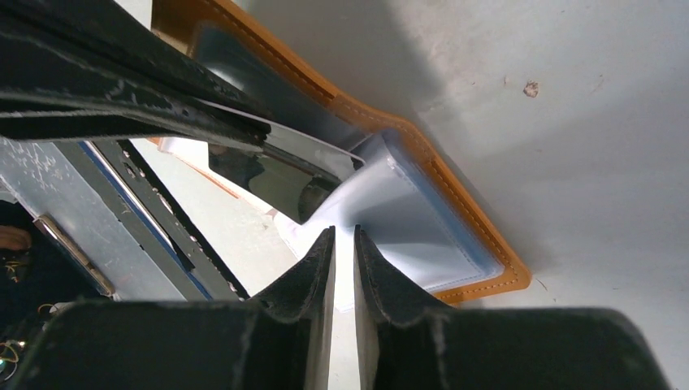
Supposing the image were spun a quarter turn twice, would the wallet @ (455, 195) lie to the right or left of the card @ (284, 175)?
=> left
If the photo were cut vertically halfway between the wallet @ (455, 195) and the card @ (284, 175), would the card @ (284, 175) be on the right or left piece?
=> left
